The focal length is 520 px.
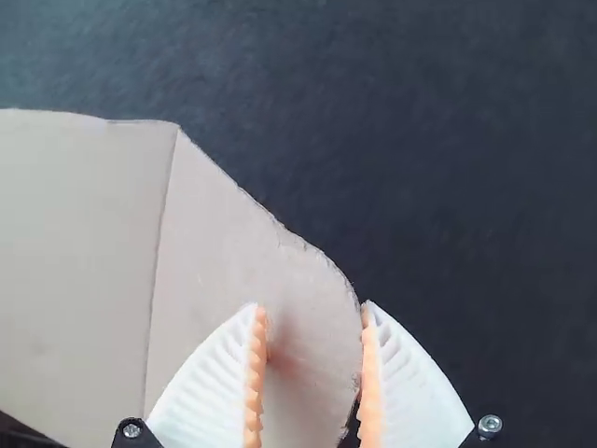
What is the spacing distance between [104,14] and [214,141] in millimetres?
209

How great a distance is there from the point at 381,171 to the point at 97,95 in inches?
9.00

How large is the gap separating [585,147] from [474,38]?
12.4 centimetres

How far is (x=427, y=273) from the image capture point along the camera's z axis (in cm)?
28.2

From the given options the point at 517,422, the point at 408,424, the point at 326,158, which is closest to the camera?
the point at 408,424

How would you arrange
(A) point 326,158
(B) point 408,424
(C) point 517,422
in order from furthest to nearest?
1. (A) point 326,158
2. (C) point 517,422
3. (B) point 408,424

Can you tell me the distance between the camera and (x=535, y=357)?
0.838 feet

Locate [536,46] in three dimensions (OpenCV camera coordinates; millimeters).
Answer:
(190, -156, 355)

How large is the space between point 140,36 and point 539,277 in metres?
0.358

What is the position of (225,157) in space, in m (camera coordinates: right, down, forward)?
(-0.052, -0.050, 0.325)

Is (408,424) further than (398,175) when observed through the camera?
No

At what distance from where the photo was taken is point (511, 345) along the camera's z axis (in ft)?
0.853

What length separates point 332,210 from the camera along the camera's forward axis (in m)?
0.302

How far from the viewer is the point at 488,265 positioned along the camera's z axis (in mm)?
281

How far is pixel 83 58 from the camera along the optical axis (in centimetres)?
38.4

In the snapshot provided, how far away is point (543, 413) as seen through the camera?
0.242m

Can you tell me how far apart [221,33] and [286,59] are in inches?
2.58

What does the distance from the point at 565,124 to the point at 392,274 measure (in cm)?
17.8

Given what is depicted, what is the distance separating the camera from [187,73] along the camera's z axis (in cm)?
36.3

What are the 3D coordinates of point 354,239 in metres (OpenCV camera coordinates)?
(0.028, 0.002, 0.294)

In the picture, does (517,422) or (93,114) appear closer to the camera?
(517,422)

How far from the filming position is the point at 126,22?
0.398 meters
